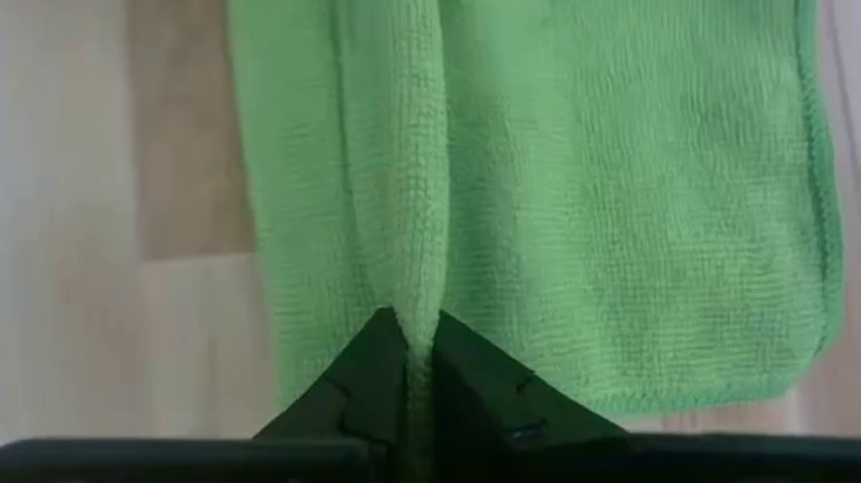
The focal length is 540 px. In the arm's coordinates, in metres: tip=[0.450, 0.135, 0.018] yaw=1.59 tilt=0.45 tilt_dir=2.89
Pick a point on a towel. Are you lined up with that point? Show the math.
Towel: at (406, 292)
Spot straight below the gripper: (406, 326)
Error right in the image ≈ -0.004 m
Error up in the image ≈ 0.007 m
Image right, in the arm's axes = (cos(yaw), sin(yaw)) = (cos(1.59), sin(1.59)) = (-0.019, 1.000)
Image up, in the arm's axes = (-sin(yaw), cos(yaw)) = (-1.000, -0.019)
Move = error right * image right + error up * image up = -0.004 * (-0.019, 1.000) + 0.007 * (-1.000, -0.019) = (-0.007, -0.004) m
Target = tip + move = (0.450, 0.135) + (-0.007, -0.004) = (0.443, 0.131) m
Length of the move = sqrt((-0.007)^2 + (-0.004)^2) = 0.008 m
Lined up (within 0.02 m)? 0.008 < 0.02, so yes
